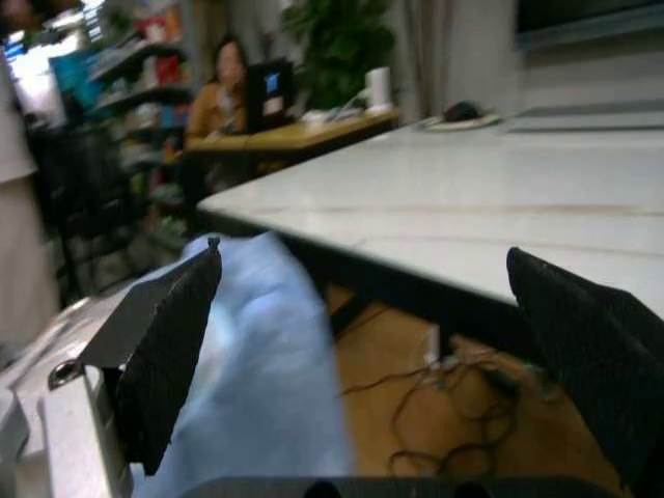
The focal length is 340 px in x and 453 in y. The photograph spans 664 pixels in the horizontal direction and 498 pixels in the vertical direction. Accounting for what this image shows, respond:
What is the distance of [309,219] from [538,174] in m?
0.299

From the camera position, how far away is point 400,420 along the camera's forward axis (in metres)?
1.194

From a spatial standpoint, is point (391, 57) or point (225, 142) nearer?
point (225, 142)

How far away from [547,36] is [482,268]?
88.08 inches

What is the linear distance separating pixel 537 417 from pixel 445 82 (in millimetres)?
1989

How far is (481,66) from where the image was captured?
2.328m

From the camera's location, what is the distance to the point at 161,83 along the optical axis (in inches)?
100.52

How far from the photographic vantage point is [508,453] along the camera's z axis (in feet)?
3.413

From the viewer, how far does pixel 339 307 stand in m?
1.783

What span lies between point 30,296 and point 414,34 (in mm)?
2354

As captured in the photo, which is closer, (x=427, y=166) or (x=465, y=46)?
(x=427, y=166)

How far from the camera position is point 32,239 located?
85.7 centimetres

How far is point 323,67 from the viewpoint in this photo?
2.601 meters

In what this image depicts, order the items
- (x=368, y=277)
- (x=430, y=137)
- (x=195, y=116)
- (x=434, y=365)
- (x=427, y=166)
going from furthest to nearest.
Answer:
(x=195, y=116)
(x=434, y=365)
(x=430, y=137)
(x=427, y=166)
(x=368, y=277)

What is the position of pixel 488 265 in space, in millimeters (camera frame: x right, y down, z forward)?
(128, 7, 268)

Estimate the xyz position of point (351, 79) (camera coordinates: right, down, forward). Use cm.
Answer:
(16.7, -97.5, 250.4)

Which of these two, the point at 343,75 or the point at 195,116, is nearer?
the point at 195,116

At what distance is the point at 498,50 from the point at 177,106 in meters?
2.385

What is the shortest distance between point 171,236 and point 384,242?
279.4 cm

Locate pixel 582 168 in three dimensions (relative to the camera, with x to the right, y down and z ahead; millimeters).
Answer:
(325, -81, 425)

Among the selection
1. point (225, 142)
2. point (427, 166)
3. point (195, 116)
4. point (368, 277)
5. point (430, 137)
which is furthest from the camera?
point (195, 116)

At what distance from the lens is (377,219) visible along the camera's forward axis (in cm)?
38.4

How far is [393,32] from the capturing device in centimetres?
269.9
